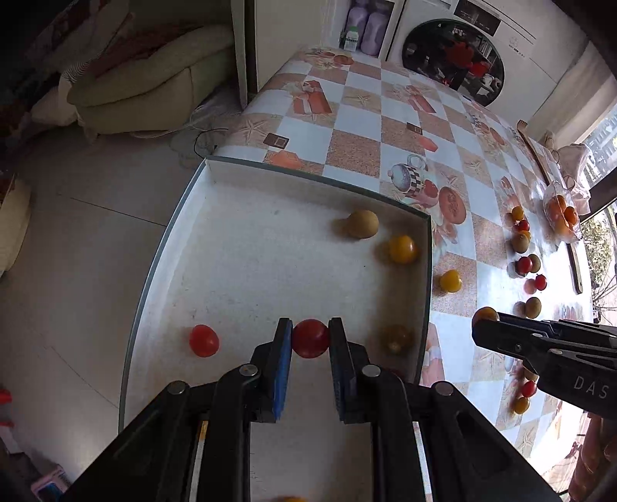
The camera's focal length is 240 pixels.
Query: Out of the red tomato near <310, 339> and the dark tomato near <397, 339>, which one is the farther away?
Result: Farther: the dark tomato
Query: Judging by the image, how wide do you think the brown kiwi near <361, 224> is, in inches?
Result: It's about 1.1 in across.
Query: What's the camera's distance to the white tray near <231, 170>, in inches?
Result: Around 7.6 in.
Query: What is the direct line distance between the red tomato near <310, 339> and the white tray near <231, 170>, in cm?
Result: Around 16.1 cm.
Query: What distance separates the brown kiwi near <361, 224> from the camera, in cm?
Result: Its depth is about 19.2 cm.
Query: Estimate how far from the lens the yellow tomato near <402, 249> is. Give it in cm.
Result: Depth: 19.2 cm.
